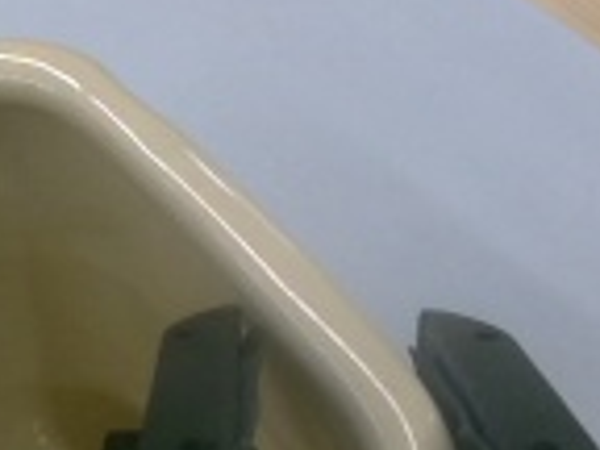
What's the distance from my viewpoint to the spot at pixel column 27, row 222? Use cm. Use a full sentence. In this image, the depth of the spot at pixel column 27, row 222 is roughly 10.9 centimeters.
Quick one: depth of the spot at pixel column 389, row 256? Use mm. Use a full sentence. The spot at pixel column 389, row 256 sits 215 millimeters from the camera.
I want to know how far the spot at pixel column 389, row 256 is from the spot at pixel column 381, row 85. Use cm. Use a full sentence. The spot at pixel column 389, row 256 and the spot at pixel column 381, row 85 sit about 5.2 centimeters from each other.
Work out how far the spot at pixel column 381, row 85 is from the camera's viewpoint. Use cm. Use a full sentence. Seen from the camera, the spot at pixel column 381, row 85 lies at a depth of 24.4 centimeters.
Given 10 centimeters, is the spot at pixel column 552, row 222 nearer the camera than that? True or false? False.
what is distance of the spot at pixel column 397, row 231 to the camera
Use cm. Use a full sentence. The spot at pixel column 397, row 231 has a depth from the camera of 21.9 centimeters.
